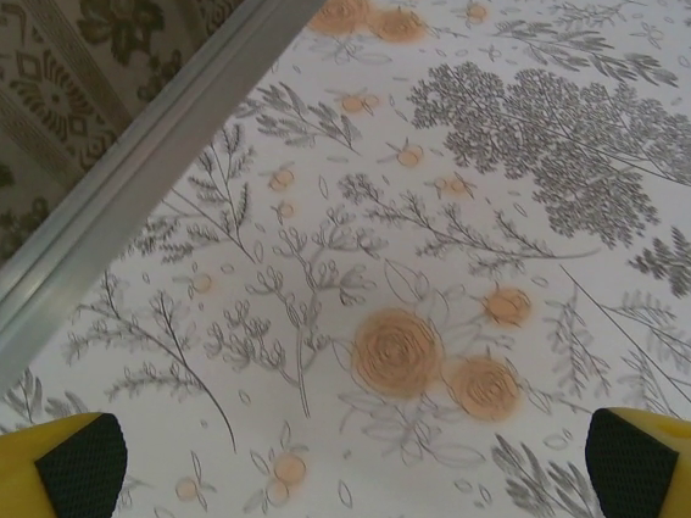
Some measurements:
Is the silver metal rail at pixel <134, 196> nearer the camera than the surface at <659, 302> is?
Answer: no
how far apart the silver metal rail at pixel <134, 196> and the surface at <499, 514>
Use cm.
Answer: 23 cm
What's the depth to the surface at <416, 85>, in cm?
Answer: 28 cm
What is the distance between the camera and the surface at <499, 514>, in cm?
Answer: 18 cm
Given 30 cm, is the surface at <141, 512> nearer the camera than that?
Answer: yes
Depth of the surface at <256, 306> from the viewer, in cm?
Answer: 22 cm
